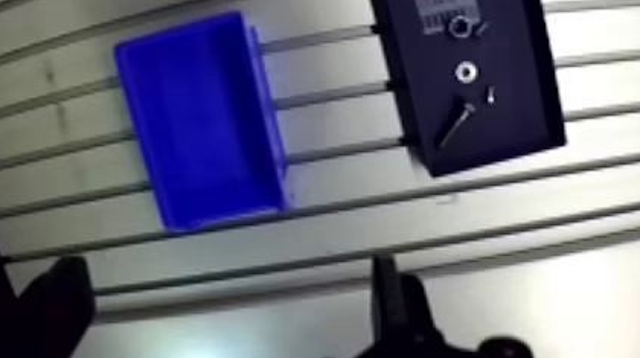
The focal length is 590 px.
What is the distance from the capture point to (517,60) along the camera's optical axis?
478 millimetres

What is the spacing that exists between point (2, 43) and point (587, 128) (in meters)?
0.556

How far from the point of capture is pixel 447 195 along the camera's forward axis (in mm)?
521

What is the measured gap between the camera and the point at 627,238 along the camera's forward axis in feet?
1.710

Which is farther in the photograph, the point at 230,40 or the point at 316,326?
the point at 316,326

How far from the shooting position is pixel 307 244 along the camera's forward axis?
53.7cm

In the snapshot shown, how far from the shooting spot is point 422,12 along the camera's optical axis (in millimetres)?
469

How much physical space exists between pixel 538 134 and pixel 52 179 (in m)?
0.456

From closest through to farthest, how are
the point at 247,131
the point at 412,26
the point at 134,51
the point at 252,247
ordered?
the point at 134,51 → the point at 412,26 → the point at 247,131 → the point at 252,247

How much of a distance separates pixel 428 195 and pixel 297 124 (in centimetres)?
13.4

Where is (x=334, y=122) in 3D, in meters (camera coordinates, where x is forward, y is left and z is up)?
(0.505, -0.012, 0.049)

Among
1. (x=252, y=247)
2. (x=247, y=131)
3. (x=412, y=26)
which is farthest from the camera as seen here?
(x=252, y=247)

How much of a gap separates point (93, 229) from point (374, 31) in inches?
12.74

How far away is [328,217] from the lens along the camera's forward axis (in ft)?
1.735

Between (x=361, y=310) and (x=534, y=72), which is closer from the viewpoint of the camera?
(x=534, y=72)

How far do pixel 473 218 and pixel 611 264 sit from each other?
0.513 ft

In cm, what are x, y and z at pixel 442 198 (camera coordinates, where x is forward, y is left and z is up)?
(52.1, -11.1, -1.8)

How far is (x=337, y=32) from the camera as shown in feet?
1.607

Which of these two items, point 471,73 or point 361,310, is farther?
point 361,310

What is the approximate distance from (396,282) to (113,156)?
1.413 feet

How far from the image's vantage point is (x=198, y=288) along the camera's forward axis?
55.5 cm

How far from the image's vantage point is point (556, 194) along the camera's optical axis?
51.7 cm

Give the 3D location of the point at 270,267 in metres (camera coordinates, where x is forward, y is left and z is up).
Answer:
(0.549, 0.047, -0.084)
